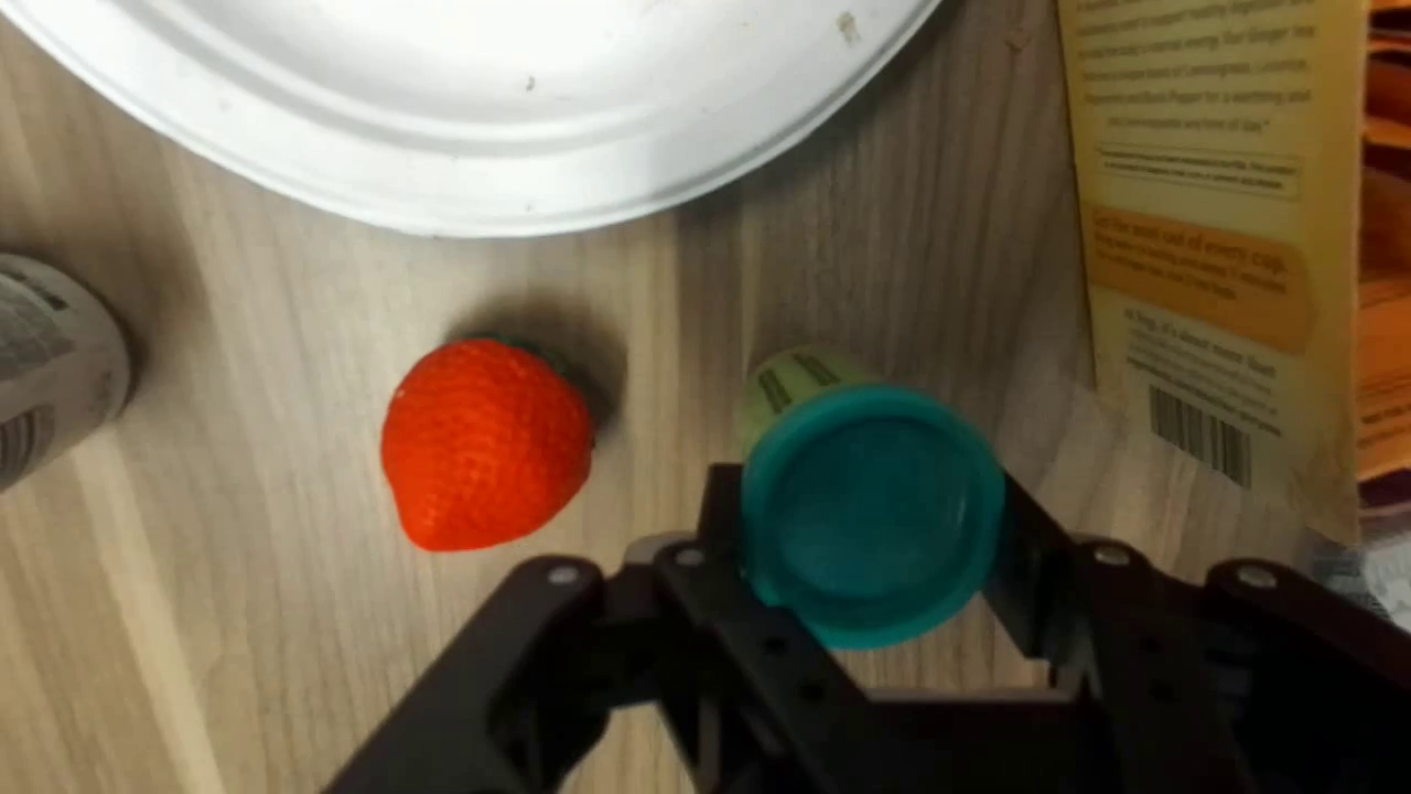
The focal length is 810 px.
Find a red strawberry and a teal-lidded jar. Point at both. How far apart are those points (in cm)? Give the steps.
Red strawberry: pixel (485, 446), depth ≈ 16.0 cm
Teal-lidded jar: pixel (883, 491), depth ≈ 15.0 cm
Gap across the image ≈ 7.7 cm
Depth gap = 16.0 - 15.0 = 1.0 cm
Total distance = sqrt(gap across the image^2 + depth gap^2) = sqrt(7.7^2 + 1.0^2) = 7.8 cm
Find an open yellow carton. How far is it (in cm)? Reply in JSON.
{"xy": [1202, 221], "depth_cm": 15.0}
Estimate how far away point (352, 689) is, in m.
0.228
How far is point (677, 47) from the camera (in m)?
0.169
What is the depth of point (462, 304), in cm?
19.1
